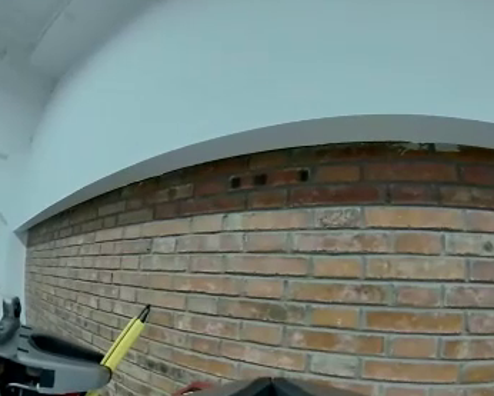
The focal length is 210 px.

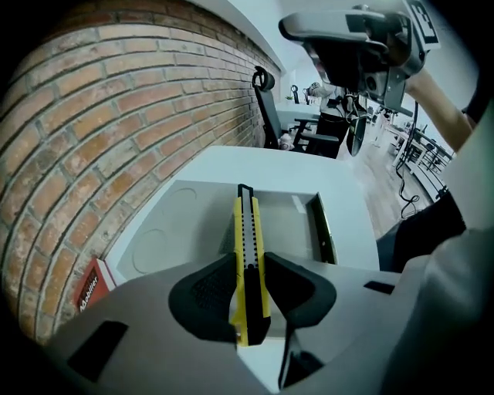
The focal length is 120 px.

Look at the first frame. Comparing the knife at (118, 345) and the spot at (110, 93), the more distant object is the spot at (110, 93).
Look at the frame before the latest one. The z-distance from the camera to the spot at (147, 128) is 63.1 centimetres.
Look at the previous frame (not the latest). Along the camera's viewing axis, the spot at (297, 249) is 48.2 centimetres out.
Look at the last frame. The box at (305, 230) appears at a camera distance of 20.0 centimetres.
